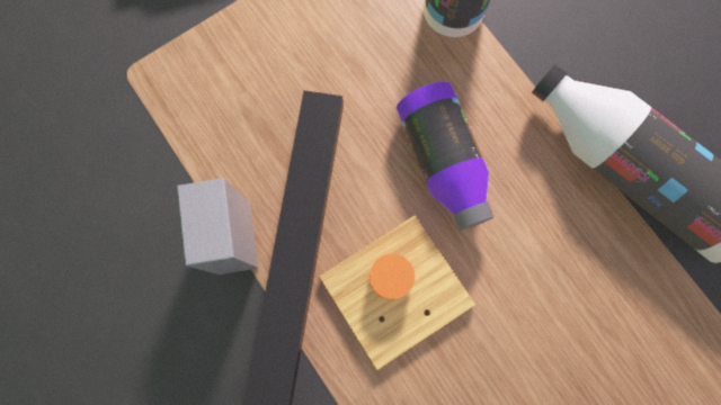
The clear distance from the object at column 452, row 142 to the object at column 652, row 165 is 6.1 cm.
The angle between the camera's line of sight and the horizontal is 78 degrees.
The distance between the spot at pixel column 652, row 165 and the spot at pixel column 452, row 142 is 15.2 cm.
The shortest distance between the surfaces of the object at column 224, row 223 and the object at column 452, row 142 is 14.5 cm.
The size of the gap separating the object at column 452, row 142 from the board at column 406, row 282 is 2.1 cm.
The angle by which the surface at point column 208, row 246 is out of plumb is 90 degrees.
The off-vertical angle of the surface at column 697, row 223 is 33 degrees.
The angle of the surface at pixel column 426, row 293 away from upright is 90 degrees.
